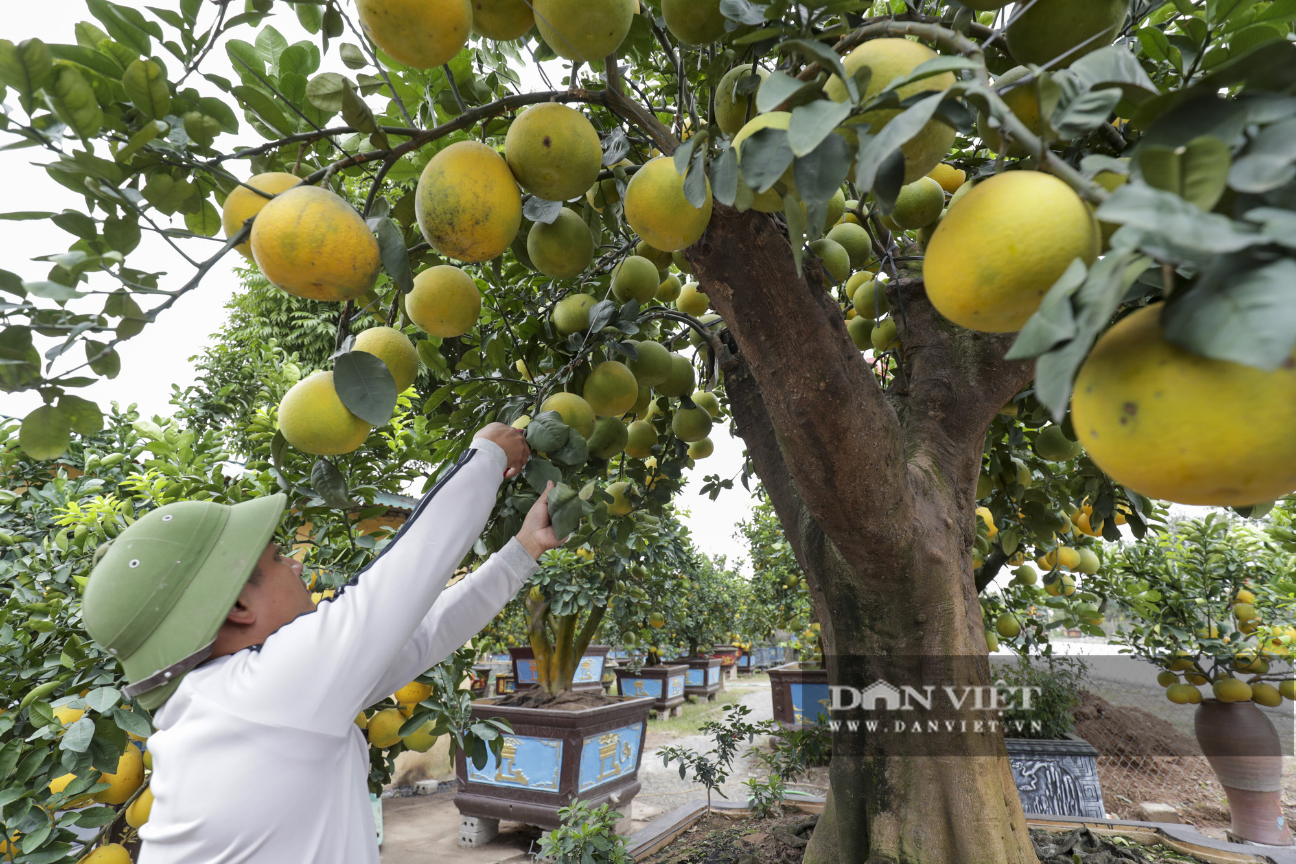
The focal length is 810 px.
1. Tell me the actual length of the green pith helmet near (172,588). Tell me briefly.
Somewhere around 32.6 cm.
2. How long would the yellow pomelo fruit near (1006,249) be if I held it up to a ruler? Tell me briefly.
around 14.7 cm
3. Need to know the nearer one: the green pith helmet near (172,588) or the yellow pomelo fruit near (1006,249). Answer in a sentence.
That's the yellow pomelo fruit.
